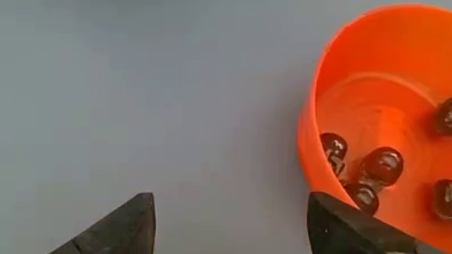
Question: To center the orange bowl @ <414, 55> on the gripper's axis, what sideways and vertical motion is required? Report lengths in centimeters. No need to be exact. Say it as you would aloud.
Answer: Ten centimetres to the right, three centimetres up.

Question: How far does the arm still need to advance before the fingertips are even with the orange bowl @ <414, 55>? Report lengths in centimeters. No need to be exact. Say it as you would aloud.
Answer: Eleven centimetres.

